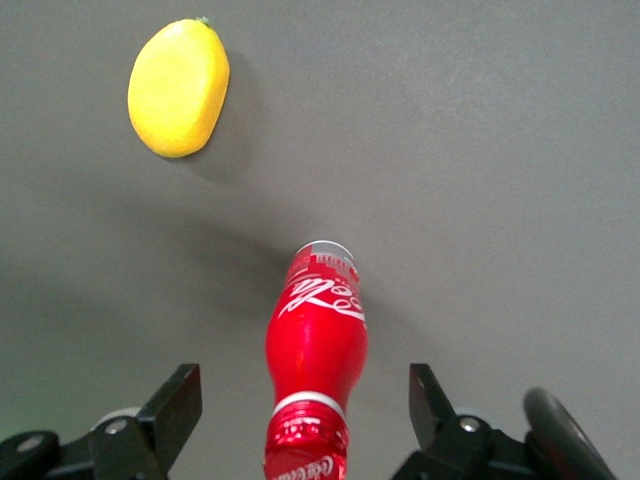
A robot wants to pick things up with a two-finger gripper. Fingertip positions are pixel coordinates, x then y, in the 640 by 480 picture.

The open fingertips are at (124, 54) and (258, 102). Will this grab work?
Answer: Yes

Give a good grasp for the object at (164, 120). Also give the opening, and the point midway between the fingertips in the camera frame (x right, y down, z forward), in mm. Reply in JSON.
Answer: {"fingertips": [[122, 57], [257, 115]], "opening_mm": 88, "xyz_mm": [-83, -95, 237]}

